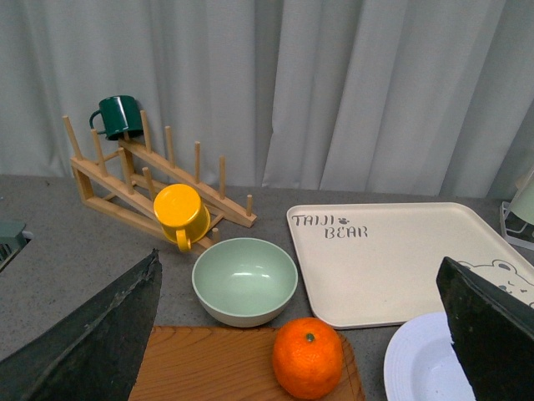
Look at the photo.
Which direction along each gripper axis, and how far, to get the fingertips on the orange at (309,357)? 3.0 centimeters right, 21.5 centimeters down and 12.2 centimeters forward.
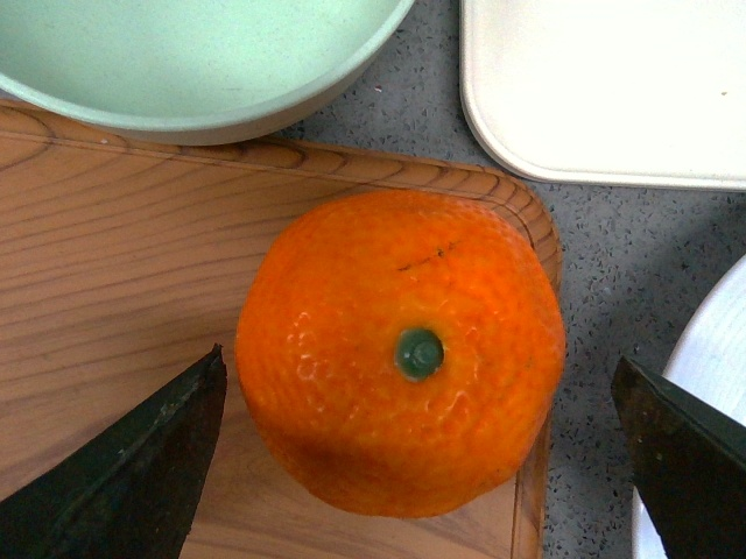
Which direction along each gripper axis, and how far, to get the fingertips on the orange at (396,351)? 0.6 centimeters left, 1.8 centimeters up and 1.6 centimeters back.
